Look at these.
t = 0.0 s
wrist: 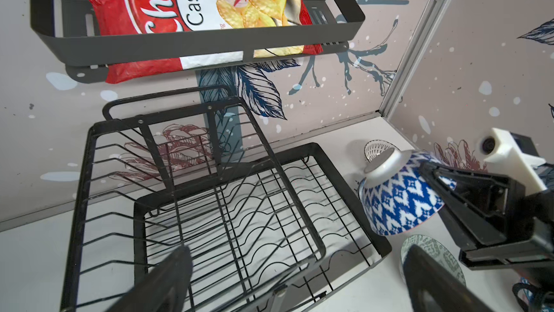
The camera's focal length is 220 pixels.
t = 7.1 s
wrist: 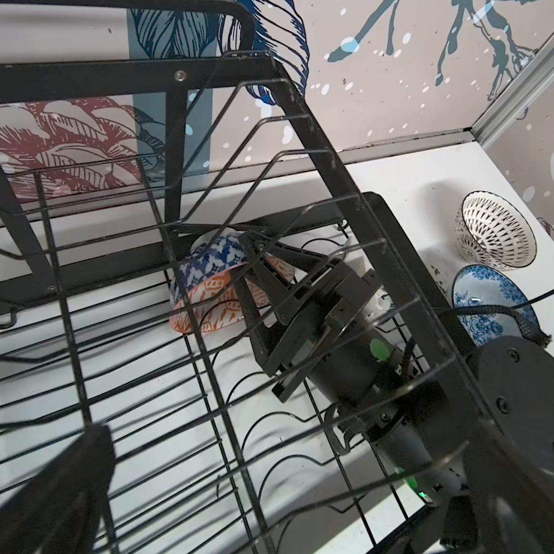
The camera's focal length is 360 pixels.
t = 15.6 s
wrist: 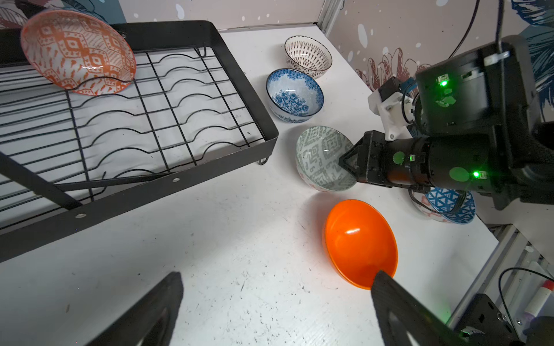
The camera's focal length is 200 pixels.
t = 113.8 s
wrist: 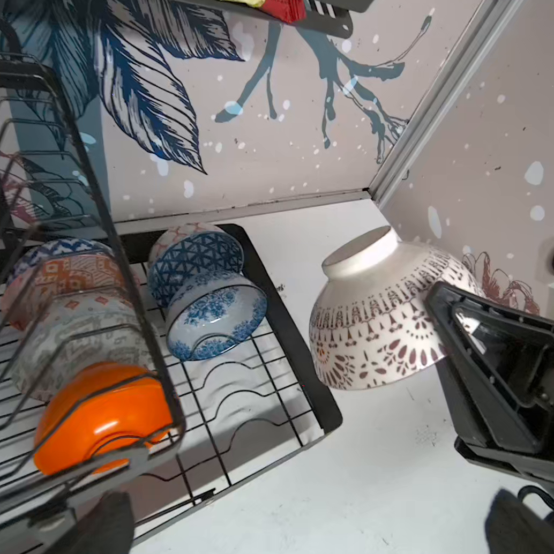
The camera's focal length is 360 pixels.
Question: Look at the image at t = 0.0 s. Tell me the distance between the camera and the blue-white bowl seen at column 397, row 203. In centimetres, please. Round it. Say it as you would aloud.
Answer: twenty-two centimetres

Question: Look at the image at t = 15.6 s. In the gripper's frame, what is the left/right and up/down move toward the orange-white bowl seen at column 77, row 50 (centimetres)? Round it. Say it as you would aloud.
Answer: thirty centimetres to the left, then eleven centimetres up

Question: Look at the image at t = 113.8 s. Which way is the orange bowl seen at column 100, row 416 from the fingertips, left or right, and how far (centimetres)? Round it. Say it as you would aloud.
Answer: sixteen centimetres to the left

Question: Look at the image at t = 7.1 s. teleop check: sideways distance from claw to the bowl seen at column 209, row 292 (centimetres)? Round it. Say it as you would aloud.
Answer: six centimetres to the left

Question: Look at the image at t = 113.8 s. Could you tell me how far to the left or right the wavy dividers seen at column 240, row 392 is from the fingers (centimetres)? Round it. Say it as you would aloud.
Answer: seven centimetres to the left

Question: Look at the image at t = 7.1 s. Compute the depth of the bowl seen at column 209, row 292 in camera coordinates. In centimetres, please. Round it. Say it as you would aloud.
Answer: thirty centimetres

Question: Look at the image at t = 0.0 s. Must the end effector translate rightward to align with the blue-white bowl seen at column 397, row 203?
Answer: yep

